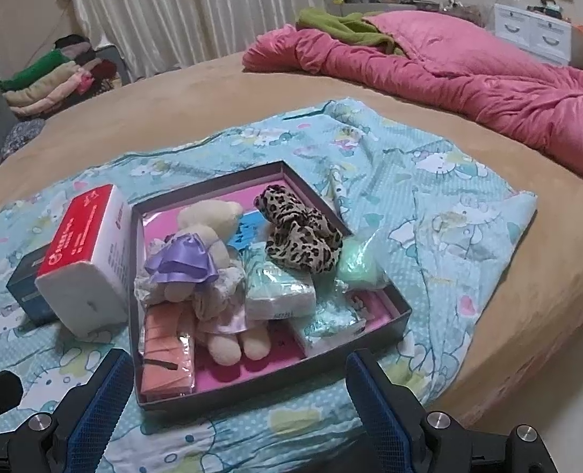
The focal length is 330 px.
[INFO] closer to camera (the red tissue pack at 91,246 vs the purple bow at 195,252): purple bow
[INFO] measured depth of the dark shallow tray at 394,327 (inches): 9.9
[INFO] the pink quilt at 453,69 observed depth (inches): 25.5
